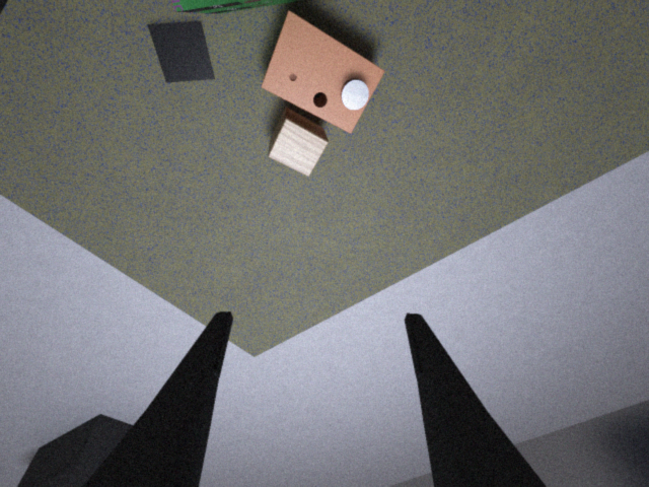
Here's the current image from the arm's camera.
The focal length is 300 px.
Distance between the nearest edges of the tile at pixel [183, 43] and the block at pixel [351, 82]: 5.4 centimetres
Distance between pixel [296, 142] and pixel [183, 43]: 15.3 centimetres
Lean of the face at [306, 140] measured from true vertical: 90°
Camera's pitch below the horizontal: 53°
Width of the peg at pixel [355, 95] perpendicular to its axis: 2.8 centimetres
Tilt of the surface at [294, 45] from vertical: 90°
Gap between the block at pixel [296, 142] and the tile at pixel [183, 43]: 8.2 centimetres
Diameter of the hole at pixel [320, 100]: 1.5 centimetres
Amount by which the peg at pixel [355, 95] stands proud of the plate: 1.1 centimetres
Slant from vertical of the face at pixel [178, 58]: 90°
